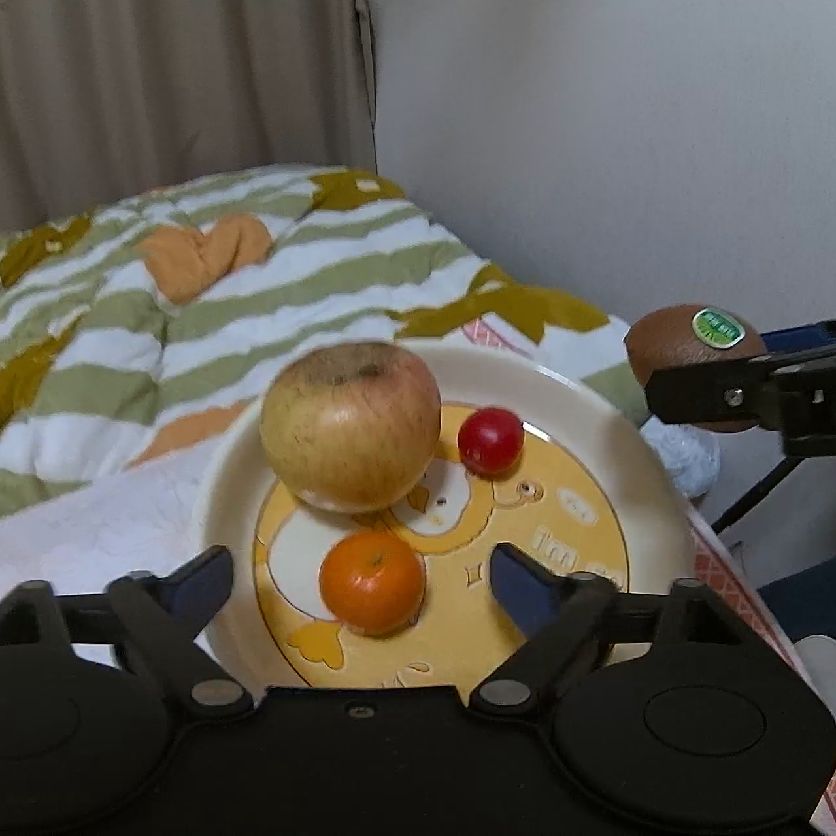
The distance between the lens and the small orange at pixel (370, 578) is 16.1 cm.
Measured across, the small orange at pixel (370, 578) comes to 3.8 cm.
